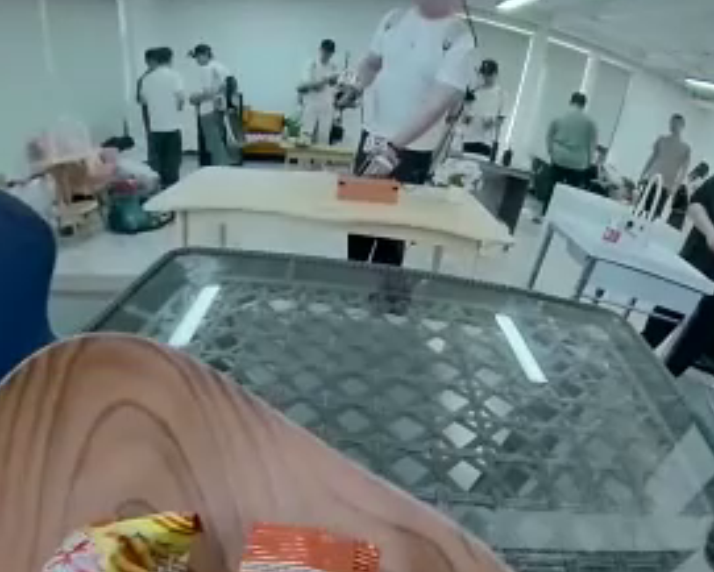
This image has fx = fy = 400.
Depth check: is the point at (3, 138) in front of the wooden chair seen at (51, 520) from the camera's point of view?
no
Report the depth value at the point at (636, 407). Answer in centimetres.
I'd estimate 36.0 cm.
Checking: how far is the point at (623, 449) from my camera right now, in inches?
11.9 in or so.
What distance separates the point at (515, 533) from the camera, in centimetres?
Estimated at 21.6 cm.
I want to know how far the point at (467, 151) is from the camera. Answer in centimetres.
Looks like 395.5 cm.
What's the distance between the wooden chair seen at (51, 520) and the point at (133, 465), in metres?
Best guess: 0.047 m.
